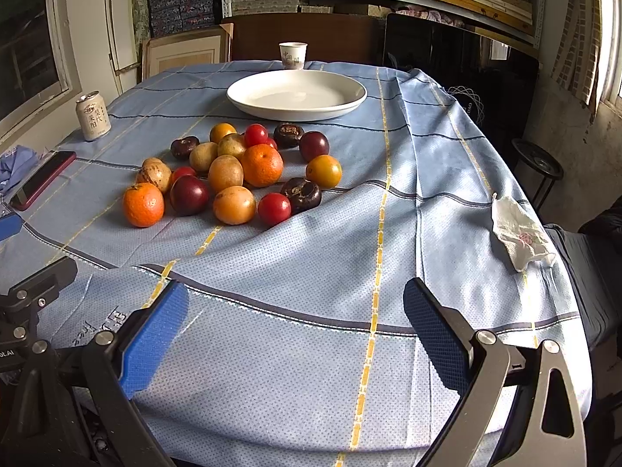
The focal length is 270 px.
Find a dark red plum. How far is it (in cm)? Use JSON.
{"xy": [189, 194], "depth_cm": 24.6}
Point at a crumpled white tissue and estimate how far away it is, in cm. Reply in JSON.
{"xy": [518, 233], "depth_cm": 21.5}
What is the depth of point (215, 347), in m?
0.150
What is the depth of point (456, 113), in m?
0.442
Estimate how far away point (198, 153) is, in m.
0.305
